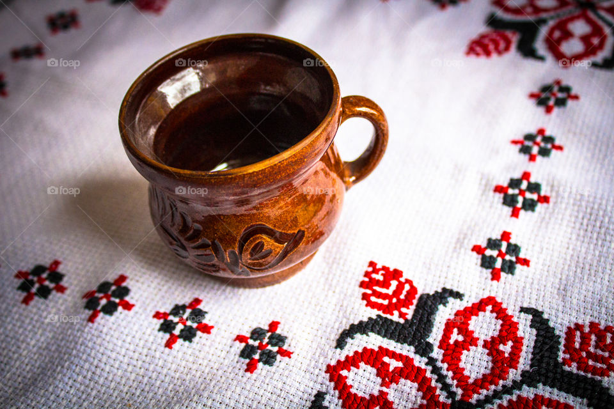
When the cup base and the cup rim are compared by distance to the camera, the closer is the cup rim.
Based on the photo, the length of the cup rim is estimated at 81 mm.
